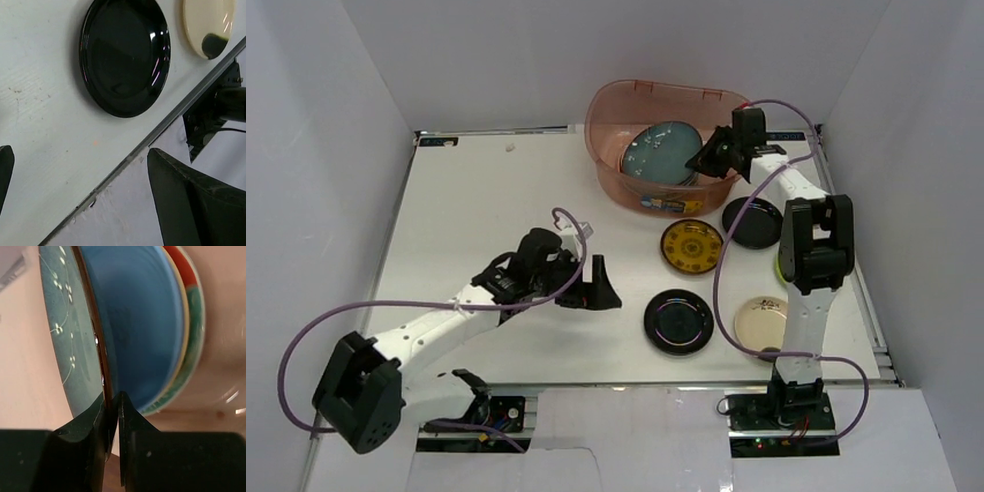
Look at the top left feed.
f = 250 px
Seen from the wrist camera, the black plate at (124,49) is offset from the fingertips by 4.8 cm to the right.
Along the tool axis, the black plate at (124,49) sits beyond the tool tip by 17.6 cm.
